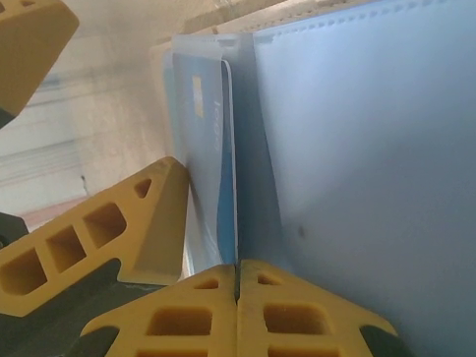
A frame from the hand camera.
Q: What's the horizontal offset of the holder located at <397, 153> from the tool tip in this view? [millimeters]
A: 24 mm to the right, more or less.
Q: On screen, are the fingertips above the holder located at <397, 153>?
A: No.
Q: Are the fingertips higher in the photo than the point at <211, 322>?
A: Yes.
